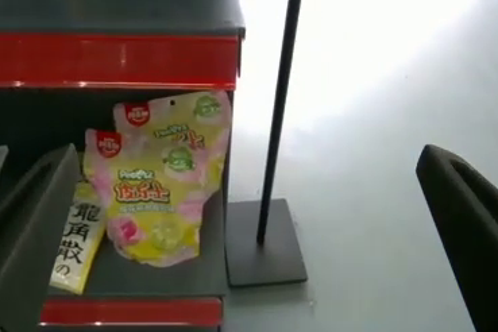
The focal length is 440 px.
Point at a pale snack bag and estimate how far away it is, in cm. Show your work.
Location: (146, 173)
Edge pixels: (98, 194), (202, 208)
Apparent size = √((202 - 98)² + (208 - 194)²) = 105 px
True size ≈ 15.0 cm
Depth = focal length · true size / apparent size = 440 · 15.0 / 105 = 62.9 cm
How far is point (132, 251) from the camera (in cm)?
67.3
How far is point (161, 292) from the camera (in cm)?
65.9
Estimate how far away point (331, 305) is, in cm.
122.8
